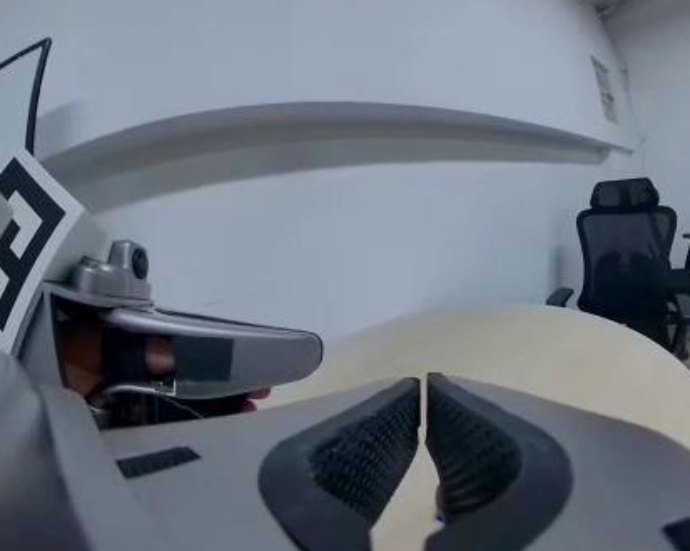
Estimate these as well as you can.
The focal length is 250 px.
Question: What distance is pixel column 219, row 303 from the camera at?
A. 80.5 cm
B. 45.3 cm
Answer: A. 80.5 cm

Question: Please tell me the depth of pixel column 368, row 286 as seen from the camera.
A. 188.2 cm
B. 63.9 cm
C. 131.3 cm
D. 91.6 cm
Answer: D. 91.6 cm

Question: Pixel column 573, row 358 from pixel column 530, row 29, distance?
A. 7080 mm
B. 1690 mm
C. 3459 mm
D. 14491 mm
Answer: B. 1690 mm

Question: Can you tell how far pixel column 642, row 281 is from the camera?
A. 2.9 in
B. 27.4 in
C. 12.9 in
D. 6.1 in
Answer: B. 27.4 in

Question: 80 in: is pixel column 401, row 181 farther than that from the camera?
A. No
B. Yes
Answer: A. No

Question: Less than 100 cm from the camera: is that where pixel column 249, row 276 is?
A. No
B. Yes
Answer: B. Yes

